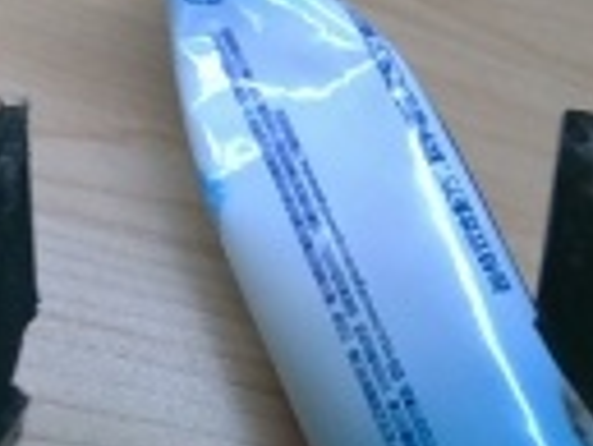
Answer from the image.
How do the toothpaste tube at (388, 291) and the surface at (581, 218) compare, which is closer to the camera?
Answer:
The surface at (581, 218) is nearer the lens.
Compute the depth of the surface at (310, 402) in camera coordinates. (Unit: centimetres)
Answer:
About 16.4 cm.
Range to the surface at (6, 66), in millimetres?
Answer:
Depth: 206 mm.
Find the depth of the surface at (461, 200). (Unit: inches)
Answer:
Depth: 6.6 in.
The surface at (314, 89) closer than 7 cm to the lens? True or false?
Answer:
False
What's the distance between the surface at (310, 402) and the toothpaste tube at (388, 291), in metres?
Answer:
Looks like 0.022 m.
